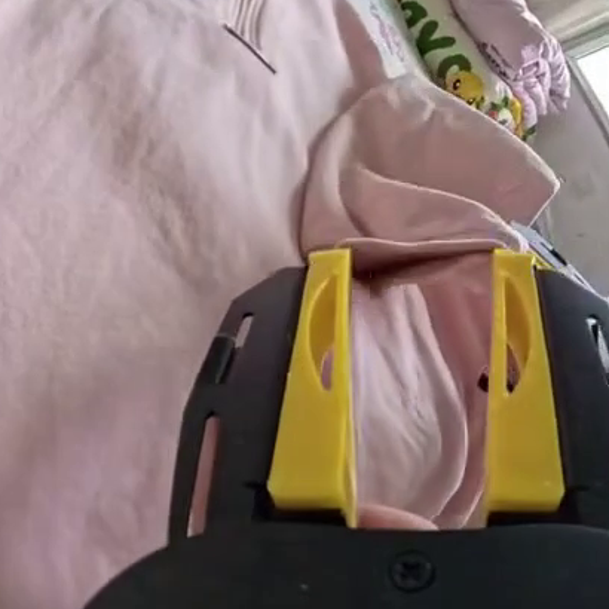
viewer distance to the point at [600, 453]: 5.9 cm
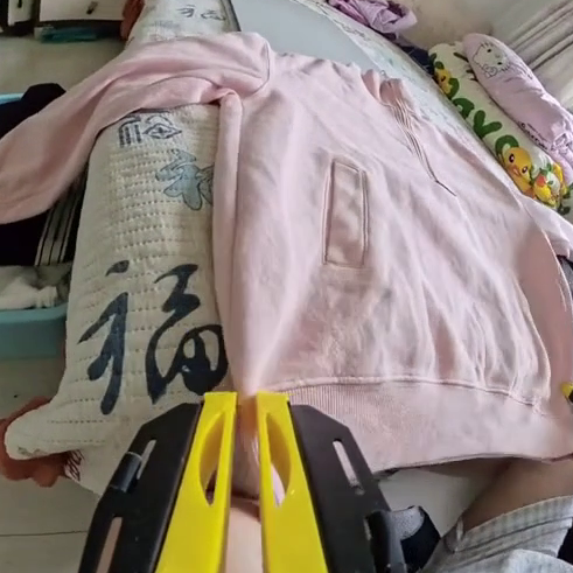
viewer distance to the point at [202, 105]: 40.1 cm
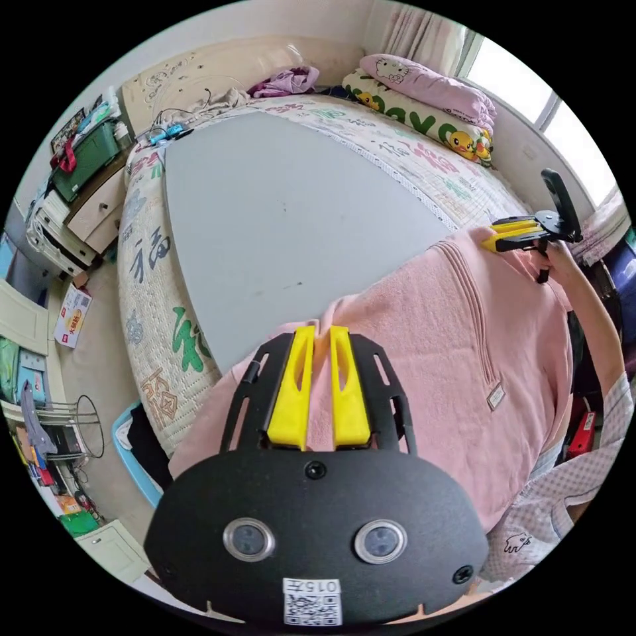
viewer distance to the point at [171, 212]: 27.7 cm
